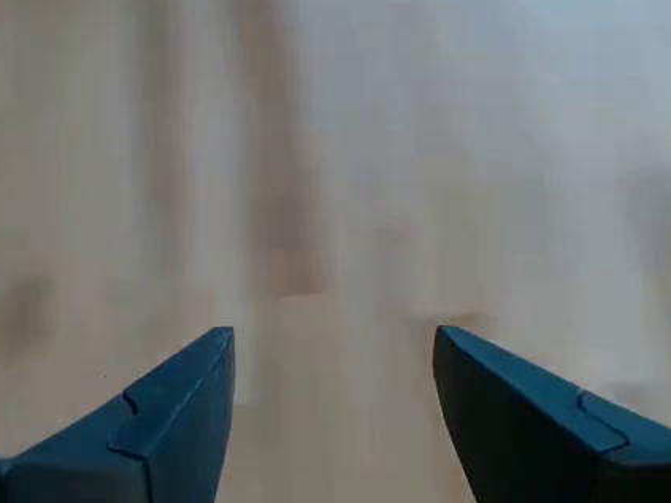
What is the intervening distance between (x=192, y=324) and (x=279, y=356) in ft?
0.15

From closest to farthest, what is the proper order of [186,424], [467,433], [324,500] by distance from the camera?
1. [186,424]
2. [467,433]
3. [324,500]

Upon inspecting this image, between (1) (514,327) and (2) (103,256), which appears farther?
(1) (514,327)

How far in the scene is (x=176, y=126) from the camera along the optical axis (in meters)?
0.27

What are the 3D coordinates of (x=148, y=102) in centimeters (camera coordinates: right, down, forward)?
(-10.2, -8.1, 27.2)

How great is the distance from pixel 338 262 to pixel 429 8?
16.0 cm

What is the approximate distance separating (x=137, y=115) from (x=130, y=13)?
0.06 meters

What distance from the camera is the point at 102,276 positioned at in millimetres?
251

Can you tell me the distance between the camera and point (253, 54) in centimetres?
28.5

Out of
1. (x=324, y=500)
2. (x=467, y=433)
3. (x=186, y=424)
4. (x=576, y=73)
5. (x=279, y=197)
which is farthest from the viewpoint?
(x=576, y=73)

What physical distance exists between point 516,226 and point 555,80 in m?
0.09

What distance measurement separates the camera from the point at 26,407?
23.4 centimetres

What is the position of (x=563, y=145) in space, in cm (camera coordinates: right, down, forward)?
(12.7, -5.9, 29.8)

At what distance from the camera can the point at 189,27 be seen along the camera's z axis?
11.15 inches

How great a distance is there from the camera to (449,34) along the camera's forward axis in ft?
0.99

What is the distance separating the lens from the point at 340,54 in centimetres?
29.2

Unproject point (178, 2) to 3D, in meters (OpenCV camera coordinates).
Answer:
(-0.089, -0.141, 0.286)

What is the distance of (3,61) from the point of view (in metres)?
0.27

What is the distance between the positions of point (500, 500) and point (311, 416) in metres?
0.18

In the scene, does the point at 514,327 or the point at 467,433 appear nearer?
the point at 467,433

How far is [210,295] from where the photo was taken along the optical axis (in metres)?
0.26

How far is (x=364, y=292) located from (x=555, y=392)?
19.2 cm
